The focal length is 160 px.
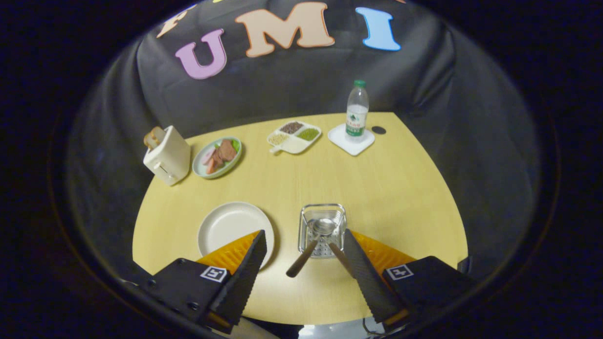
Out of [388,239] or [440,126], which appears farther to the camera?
[440,126]

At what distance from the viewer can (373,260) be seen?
3.20 inches

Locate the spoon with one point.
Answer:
(325, 226)

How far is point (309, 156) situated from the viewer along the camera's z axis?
1.634 ft

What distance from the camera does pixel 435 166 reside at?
1.249 ft

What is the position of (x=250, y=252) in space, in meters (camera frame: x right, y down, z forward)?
(-0.037, 0.067, 0.096)

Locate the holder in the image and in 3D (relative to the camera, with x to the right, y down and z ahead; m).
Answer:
(304, 214), at (0.006, 0.093, 0.275)

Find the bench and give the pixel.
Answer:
(383, 188)

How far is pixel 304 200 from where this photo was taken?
0.394 metres

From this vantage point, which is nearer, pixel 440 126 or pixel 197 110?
pixel 440 126

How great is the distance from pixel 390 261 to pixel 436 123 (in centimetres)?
87.7

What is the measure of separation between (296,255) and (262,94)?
2.389ft

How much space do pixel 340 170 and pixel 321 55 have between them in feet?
1.779

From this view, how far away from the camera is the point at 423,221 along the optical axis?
289 mm

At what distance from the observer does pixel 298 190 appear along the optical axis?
0.418 meters

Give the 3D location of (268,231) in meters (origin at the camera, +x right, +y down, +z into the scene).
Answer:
(-0.076, 0.157, 0.329)

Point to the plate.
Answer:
(226, 224)

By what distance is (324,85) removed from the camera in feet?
1.966

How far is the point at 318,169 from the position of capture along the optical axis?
45.4cm

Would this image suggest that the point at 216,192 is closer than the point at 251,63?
Yes

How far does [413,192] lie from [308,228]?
0.975ft
